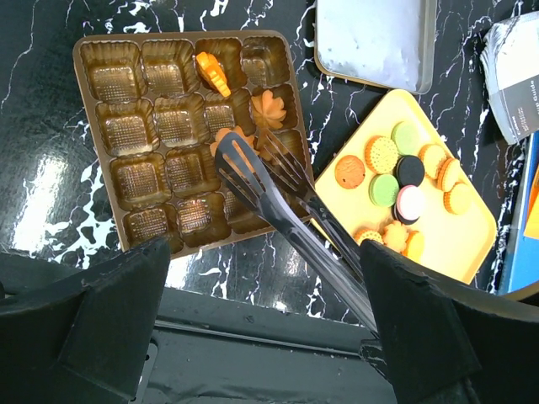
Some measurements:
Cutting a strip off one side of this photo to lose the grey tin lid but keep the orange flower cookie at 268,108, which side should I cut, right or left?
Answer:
Right.
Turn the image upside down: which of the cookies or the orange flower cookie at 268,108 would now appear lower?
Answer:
The orange flower cookie.
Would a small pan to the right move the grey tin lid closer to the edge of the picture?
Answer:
No.
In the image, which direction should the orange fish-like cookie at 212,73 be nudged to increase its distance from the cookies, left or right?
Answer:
Left.
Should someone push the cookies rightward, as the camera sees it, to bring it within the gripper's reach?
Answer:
No.
